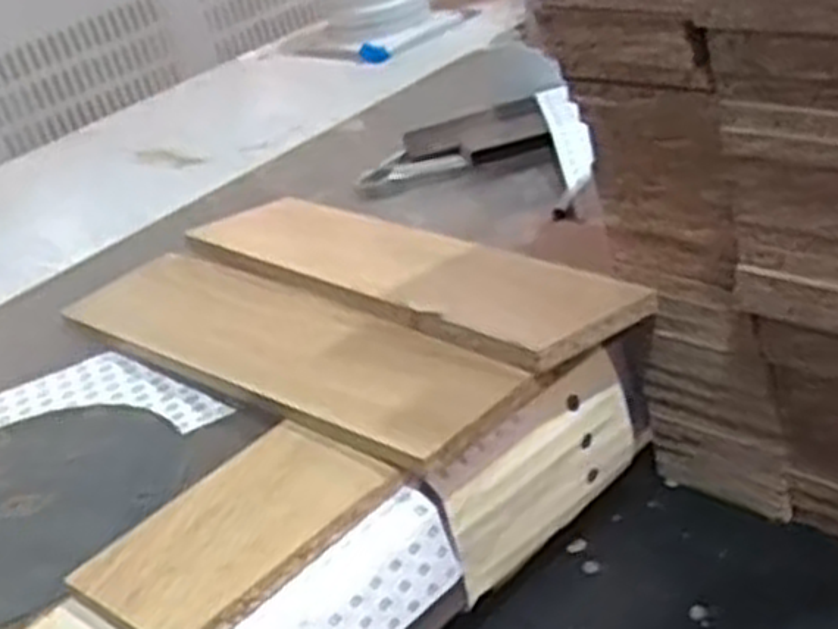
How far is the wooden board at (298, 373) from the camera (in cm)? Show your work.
Edge pixels: (101, 287), (483, 424)
Actual span ≈ 23.8 cm
Apparent span = √((483 − 101)² + (424 − 287)²) = 406 px
Focal length ≈ 1150 px
Depth = focal length × actual span ÷ apparent span = 1150 × 23.8 ÷ 406 = 67.4 cm
